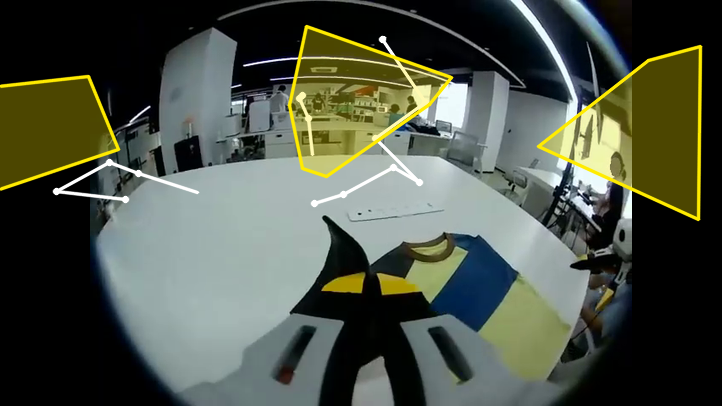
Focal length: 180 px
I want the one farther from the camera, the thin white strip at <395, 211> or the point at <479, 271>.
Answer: The thin white strip at <395, 211>.
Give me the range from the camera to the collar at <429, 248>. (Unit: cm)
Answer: 37.1 cm.
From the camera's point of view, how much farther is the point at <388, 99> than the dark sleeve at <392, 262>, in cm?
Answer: 460.9 cm.
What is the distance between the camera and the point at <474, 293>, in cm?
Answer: 25.8 cm.
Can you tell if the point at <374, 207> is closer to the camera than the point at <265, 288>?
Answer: No.
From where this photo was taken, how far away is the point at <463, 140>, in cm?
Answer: 254.4 cm.
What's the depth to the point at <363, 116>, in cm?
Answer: 524.4 cm.
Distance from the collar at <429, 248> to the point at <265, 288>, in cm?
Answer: 34.0 cm.
